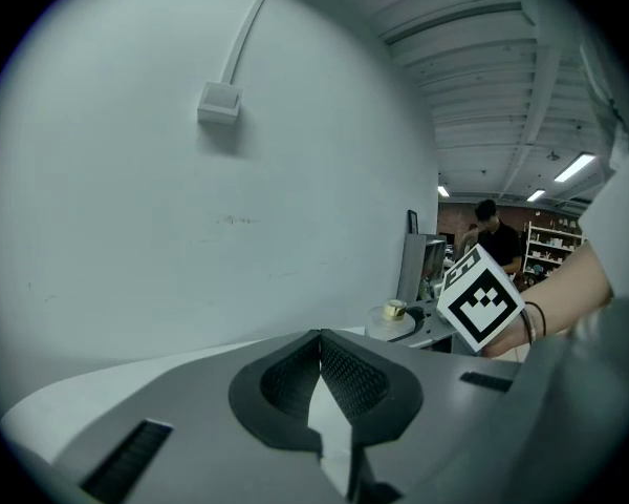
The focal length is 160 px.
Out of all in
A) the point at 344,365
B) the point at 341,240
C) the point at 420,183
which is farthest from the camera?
the point at 420,183

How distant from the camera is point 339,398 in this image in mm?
73

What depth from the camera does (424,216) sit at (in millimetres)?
1140

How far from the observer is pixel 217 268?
13.10 inches

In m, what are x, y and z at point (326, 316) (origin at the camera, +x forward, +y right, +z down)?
(0.581, 0.046, 0.249)

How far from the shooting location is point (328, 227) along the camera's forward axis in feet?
1.70

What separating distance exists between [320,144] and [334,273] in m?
0.44

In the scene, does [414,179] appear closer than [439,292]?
No

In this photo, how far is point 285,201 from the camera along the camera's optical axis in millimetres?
412

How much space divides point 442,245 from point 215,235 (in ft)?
5.83

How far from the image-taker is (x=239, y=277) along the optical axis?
36.8cm

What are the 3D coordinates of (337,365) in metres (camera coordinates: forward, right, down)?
(0.079, 0.013, 0.066)

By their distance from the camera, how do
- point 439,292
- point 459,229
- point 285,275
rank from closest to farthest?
point 439,292
point 285,275
point 459,229

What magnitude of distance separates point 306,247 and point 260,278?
164mm

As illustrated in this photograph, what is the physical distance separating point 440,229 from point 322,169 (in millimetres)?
6188

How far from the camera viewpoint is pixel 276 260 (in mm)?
423

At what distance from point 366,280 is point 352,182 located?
439 millimetres

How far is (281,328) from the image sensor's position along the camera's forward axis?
0.46 meters

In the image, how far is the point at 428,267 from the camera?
1.04m

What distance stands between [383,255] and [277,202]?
0.61 m

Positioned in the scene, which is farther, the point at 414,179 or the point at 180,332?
the point at 414,179

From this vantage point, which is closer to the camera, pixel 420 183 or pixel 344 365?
pixel 344 365

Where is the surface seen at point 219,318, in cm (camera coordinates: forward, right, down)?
(34.6, -23.9, 16.5)
